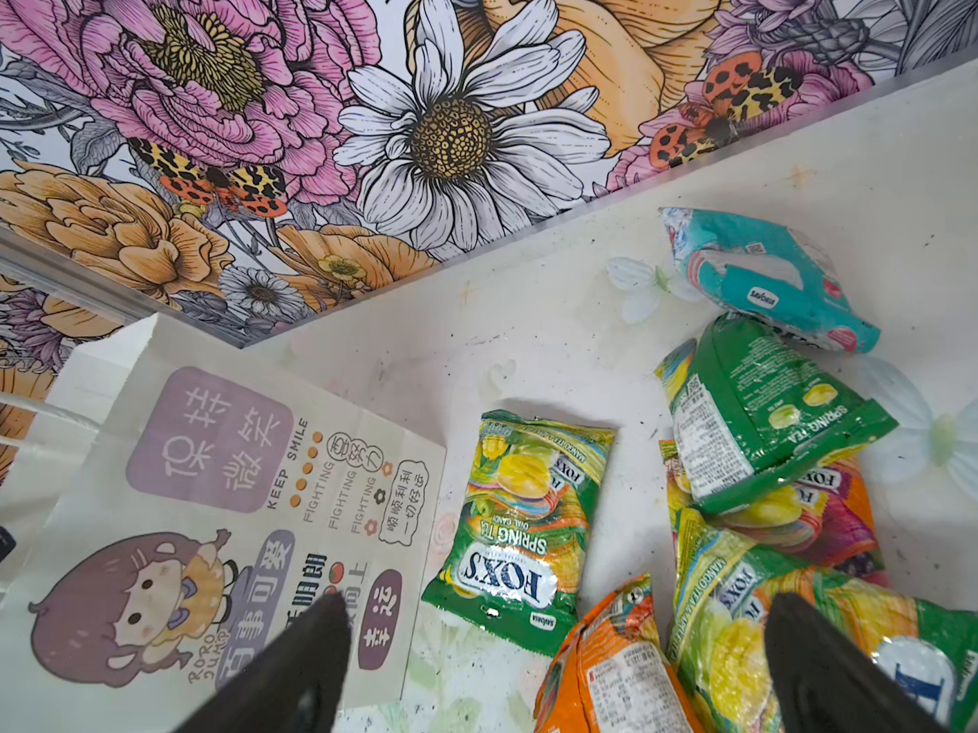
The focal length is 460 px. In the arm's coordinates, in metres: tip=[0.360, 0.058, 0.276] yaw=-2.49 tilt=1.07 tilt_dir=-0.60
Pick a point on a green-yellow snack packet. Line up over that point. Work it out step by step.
Green-yellow snack packet: at (770, 420)
Spot straight below the gripper: (741, 630)
Gap right in the picture: about 0.040 m
Gap up in the picture: about 0.102 m
Picture right, in the arm's axes = (cos(yaw), sin(yaw)) = (cos(-2.49), sin(-2.49)) = (-0.795, -0.606)
Picture up, in the arm's axes = (-sin(yaw), cos(yaw)) = (0.606, -0.795)
Move = gap right * picture right + gap up * picture up = 0.040 * (-0.795, -0.606) + 0.102 * (0.606, -0.795) = (0.030, -0.105) m
New position = tip + move = (0.360, 0.058) + (0.030, -0.105) = (0.390, -0.047) m
Length of the move = sqrt(0.030^2 + (-0.105)^2) = 0.109 m
Lined up to begin with (within 0.02 m)? 0.109 >= 0.02, so no
